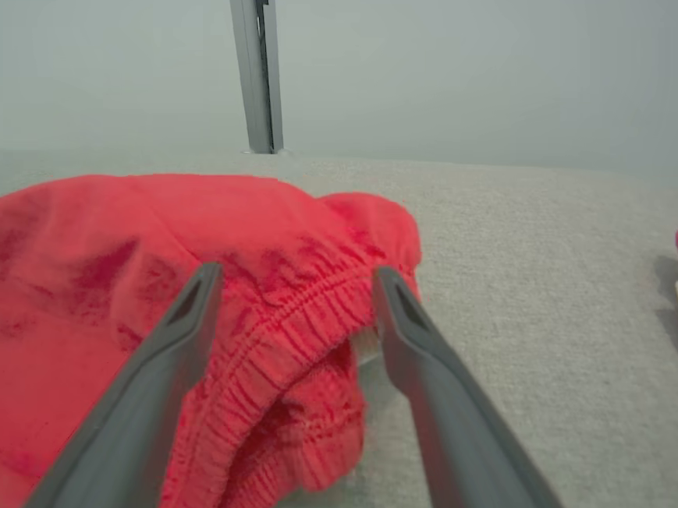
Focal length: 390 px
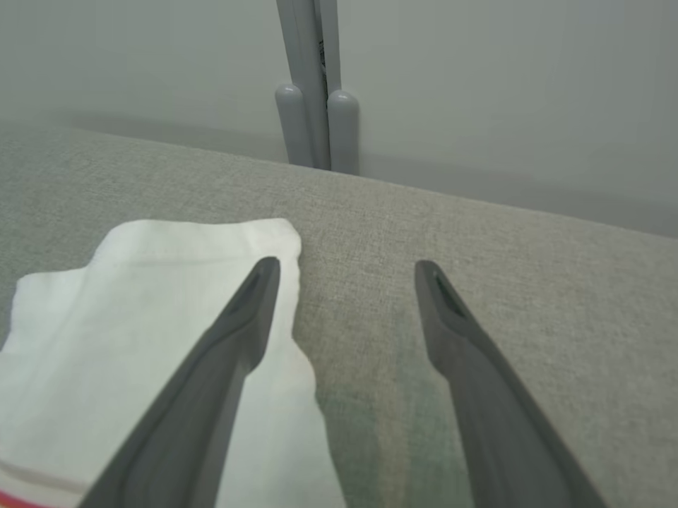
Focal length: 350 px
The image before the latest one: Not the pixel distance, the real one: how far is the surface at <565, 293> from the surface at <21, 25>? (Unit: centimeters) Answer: 83.3
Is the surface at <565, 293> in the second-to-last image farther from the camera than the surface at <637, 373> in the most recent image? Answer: Yes.
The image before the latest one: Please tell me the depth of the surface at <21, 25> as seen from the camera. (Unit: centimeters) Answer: 55.7
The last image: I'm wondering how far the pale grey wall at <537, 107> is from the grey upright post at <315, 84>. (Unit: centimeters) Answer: 24.7
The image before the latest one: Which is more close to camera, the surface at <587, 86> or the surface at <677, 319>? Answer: surface at <677, 319>
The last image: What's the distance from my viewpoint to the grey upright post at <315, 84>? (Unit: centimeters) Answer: 40.3
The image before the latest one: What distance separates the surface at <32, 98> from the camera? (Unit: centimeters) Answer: 63.2
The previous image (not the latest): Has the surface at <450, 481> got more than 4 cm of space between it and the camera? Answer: Yes.
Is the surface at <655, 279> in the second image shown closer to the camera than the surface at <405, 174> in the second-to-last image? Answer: Yes.
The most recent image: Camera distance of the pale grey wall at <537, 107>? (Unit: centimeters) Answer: 34.8
